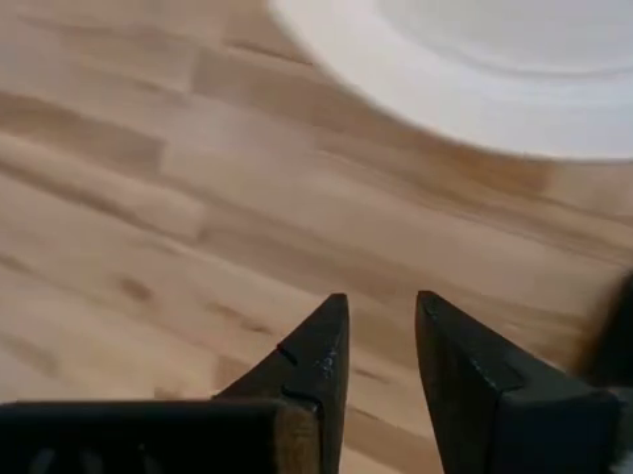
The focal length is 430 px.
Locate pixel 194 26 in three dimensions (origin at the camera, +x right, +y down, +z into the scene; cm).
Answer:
(-9.8, -17.0, 35.1)

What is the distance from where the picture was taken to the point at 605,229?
0.911 ft

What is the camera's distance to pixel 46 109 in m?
0.423

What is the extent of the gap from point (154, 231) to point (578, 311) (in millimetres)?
363

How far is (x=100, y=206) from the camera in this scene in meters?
0.425

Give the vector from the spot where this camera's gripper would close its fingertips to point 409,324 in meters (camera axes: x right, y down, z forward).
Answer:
(0.058, 0.052, 0.234)

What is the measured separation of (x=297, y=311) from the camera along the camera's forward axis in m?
0.375

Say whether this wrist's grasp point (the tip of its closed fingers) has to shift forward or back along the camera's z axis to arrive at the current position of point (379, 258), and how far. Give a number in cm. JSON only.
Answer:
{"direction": "forward", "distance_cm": 23.1}

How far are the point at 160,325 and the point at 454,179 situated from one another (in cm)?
31.3

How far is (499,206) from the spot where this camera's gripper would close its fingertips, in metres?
0.226

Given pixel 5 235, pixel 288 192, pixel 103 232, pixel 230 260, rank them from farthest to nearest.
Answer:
pixel 5 235
pixel 103 232
pixel 230 260
pixel 288 192

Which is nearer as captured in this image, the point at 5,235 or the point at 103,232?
the point at 103,232

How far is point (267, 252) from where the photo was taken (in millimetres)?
373

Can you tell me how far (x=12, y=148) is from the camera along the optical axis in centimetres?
44.9

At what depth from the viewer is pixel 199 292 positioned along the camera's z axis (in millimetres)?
407

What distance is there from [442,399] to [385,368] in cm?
28.6

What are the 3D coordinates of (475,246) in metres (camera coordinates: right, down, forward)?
(0.118, 0.007, 0.311)

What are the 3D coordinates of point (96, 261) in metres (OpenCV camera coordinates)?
(-0.221, 0.025, 0.443)

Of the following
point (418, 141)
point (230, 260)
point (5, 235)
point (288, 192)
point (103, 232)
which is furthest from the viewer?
point (5, 235)

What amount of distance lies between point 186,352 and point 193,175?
6.90 inches

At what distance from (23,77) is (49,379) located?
331mm

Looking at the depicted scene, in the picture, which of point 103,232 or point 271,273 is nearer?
point 271,273

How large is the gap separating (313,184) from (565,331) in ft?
0.721

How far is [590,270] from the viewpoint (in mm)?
287

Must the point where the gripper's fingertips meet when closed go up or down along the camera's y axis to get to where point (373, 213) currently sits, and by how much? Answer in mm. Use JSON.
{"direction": "up", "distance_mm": 37}

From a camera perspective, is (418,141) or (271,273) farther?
(271,273)

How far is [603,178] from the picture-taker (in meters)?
0.272
